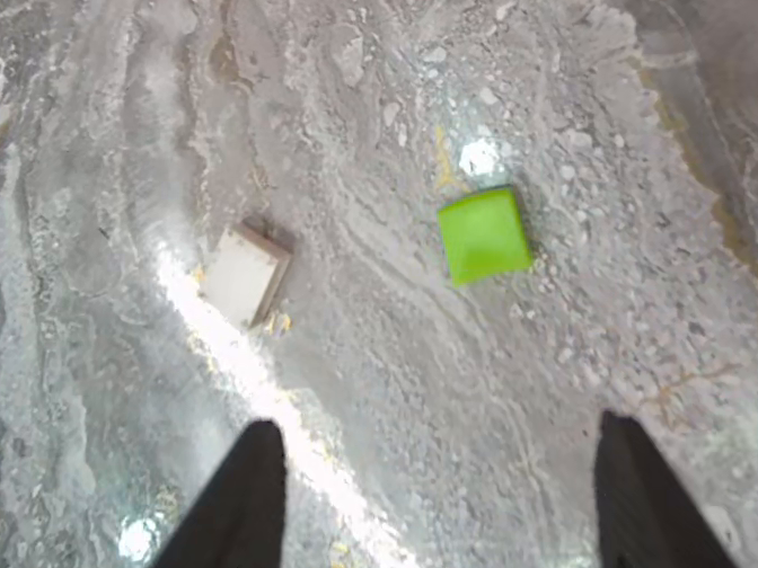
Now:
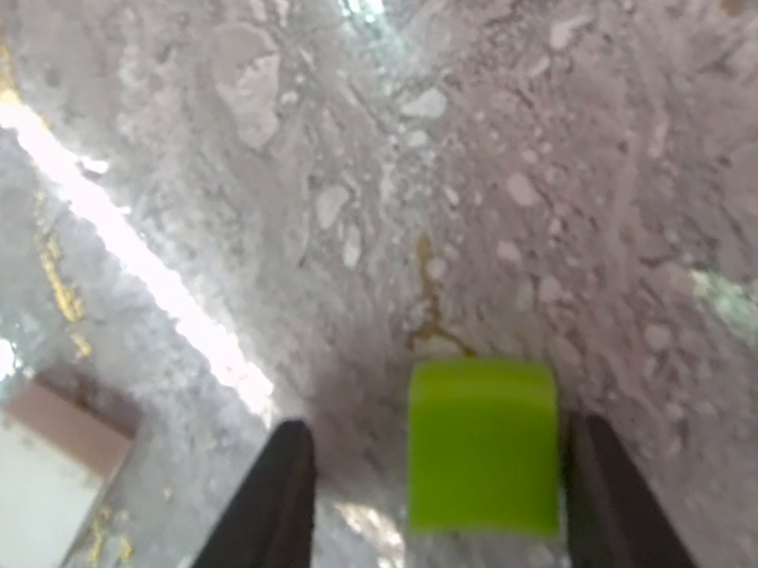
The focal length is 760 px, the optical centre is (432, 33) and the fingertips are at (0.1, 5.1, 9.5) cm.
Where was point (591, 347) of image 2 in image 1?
[532, 181]
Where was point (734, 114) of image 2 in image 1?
[594, 45]
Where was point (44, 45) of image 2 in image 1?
[249, 43]
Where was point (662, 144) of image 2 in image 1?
[558, 65]
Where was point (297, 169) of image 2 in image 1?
[372, 95]
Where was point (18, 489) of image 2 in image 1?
[232, 268]
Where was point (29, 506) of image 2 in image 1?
[237, 277]
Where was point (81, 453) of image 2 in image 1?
[266, 251]
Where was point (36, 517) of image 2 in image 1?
[240, 284]
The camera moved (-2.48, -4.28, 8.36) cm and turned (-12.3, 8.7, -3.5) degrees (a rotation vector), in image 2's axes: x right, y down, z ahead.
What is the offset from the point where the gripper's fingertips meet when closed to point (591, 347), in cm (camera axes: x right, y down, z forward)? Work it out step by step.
Same point in image 1: (532, 181)
Lens distortion: small
With the camera's turn undone = (532, 181) rotated by (12.3, -8.7, 3.5) degrees = (411, 17)
Disparity in y = 17 - 347 = -330 px
Pixels from centre = 17 - 33 = -16 px
Depth = (focal length * move down - pixels from centre * move ahead) / disparity = (760 * (-4.28) - (-16) * 8.36) / (-330) = (-3252.8 - (-133.76)) / (-330) = -3119.04 / (-330) = 9.5 cm
Right of the camera: about 2.0 cm
Down from the camera: about 3.6 cm
From the fingertips = (right, down, depth) - fingertips = (2.0, 3.6, 9.5) - (0.1, 5.1, 9.5) = (1.9, -1.5, 0.0) cm
Would the fingertips close on that exact spot? maybe
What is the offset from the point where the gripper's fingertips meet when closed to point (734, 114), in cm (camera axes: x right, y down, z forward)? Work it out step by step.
Same point in image 1: (594, 45)
Lens distortion: small
With the camera's turn undone = (594, 45) rotated by (12.3, -8.7, 3.5) degrees = (482, -112)
Disparity in x = 482 - 734 = -252 px
Pixels from centre = 482 - 432 = 50 px
Depth = (focal length * move right - pixels from centre * move ahead) / disparity = (760 * (-2.48) - 50 * 8.36) / (-252) = (-1884.8 - 418) / (-252) = -2302.8 / (-252) = 9.1 cm
Right of the camera = (x - centre x) * depth / focal length = (734 - 432) * 9.1 / 760 = 3.6 cm
Down from the camera = (y - centre y) * depth / focal length = (114 - 33) * 9.1 / 760 = 1.0 cm
From the fingertips = (right, down, depth) - fingertips = (3.6, 1.0, 9.1) - (0.1, 5.1, 9.5) = (3.5, -4.1, -0.4) cm
Would the fingertips close on that exact spot? no
